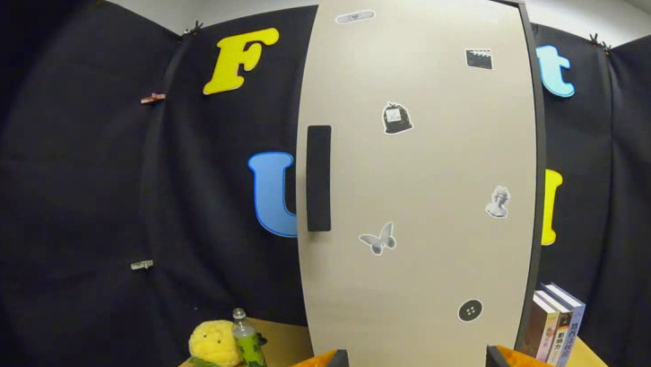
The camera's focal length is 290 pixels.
What is the Euclidean distance between the point at <384, 358> and the small green bottle at <248, 342>? Answer in inches. Round it.
Answer: 13 inches
Tell me the distance from the viewpoint to the dark vertical handle at <319, 178>. Answer in inches. Round it.
Answer: 13 inches
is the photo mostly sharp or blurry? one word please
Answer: sharp
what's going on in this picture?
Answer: a robot or hand-held gripper faces a light-coloured door covered in small stickers, with a yellow plush toy, a bottle and some books off to the sides.
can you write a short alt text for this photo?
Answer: a pale door with a dark handle and black-and-white stickers, in front of black fabric with colourful letters.
